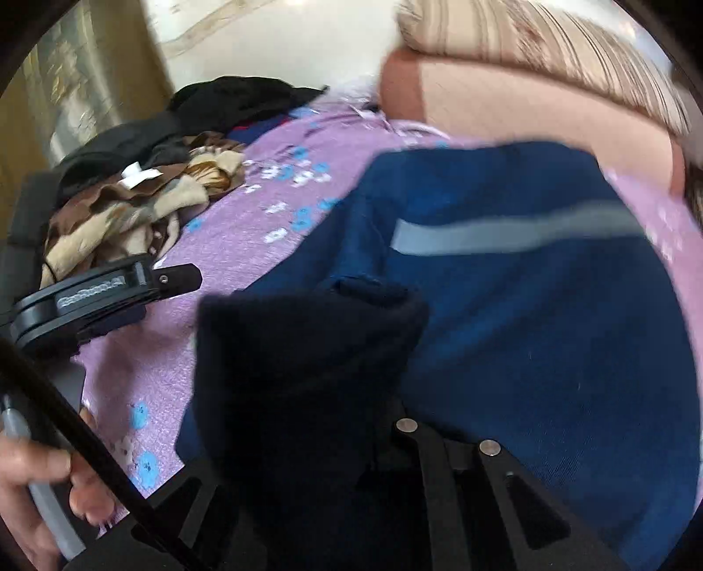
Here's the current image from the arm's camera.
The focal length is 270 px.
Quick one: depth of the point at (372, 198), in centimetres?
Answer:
It's about 17.9 centimetres away.
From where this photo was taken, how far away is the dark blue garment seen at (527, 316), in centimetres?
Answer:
Close to 11.2 centimetres.
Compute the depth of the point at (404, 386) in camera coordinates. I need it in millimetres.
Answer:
109 millimetres or so.
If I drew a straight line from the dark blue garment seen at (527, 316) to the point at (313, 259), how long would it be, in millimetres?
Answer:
They're about 129 millimetres apart.
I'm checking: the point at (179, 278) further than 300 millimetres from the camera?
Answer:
no
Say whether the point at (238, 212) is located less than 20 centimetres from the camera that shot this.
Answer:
no
